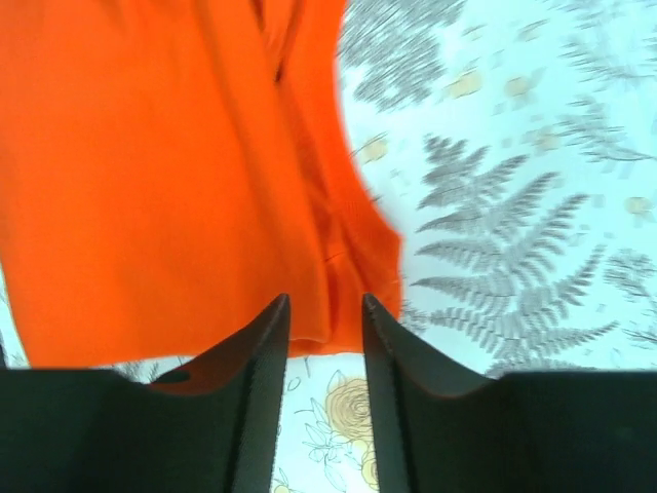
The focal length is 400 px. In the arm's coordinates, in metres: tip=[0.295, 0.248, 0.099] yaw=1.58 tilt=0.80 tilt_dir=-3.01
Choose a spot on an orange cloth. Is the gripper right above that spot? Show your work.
Orange cloth: at (181, 189)
Where the gripper would land: (342, 277)
Gap right in the picture ≈ -0.087 m
Gap up in the picture ≈ 0.047 m
Picture right, in the arm's axes = (cos(yaw), sin(yaw)) = (cos(1.58), sin(1.58)) = (-0.009, 1.000)
Picture up, in the arm's axes = (-sin(yaw), cos(yaw)) = (-1.000, -0.009)
Move = gap right × picture right + gap up × picture up = -0.087 × (-0.009, 1.000) + 0.047 × (-1.000, -0.009) = (-0.046, -0.087) m
Goal = tip + move = (0.295, 0.248) + (-0.046, -0.087) = (0.249, 0.161) m
Distance to move = √((-0.046)² + (-0.087)²) = 0.098 m
Lined up (within 0.02 m)? 0.098 ≥ 0.02, so no
